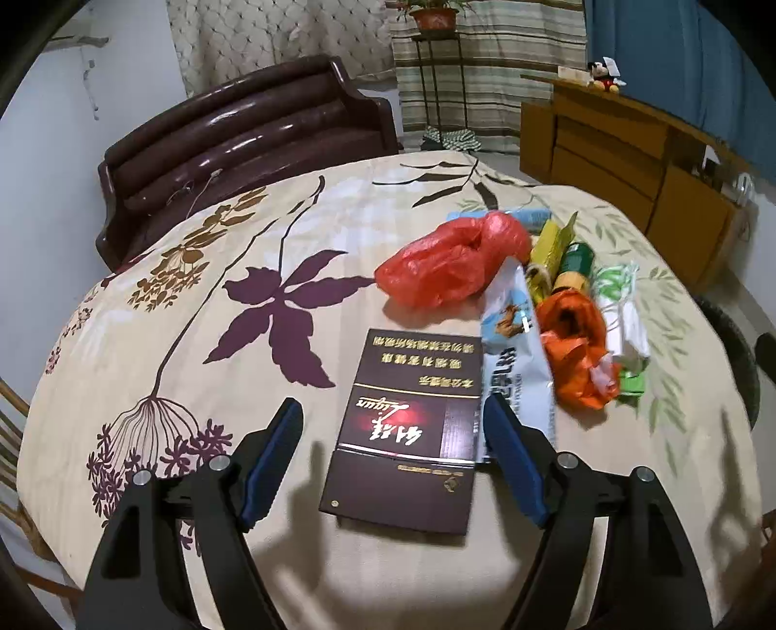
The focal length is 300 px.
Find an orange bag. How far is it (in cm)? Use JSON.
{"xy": [577, 349], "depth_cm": 11.2}
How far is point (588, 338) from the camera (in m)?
0.12
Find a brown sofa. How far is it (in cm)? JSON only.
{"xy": [252, 136], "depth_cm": 150.8}
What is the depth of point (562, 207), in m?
0.24
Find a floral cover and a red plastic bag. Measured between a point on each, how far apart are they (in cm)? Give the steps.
Floral cover: pixel (243, 301), depth ≈ 20.9 cm
Red plastic bag: pixel (451, 264), depth ≈ 15.5 cm
Gap across the image ≈ 14.7 cm
Depth gap = 20.9 − 15.5 = 5.4 cm
Total distance = √(gap across the image² + depth gap²) = √(14.7² + 5.4²) = 15.7 cm
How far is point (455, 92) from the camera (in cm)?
151.6
